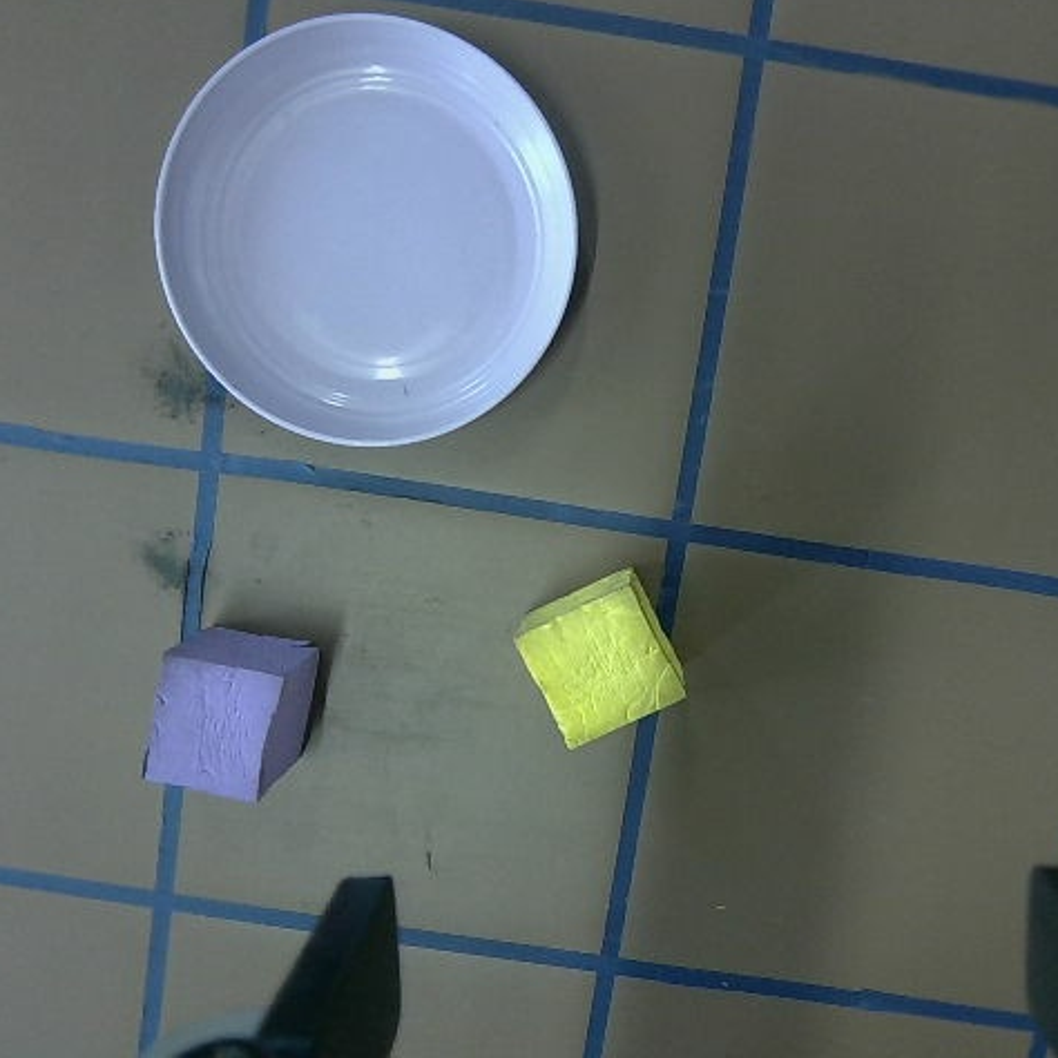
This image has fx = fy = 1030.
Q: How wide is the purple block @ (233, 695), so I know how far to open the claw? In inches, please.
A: 2.8 in
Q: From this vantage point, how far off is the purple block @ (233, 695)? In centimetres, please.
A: Its depth is about 47.5 cm.
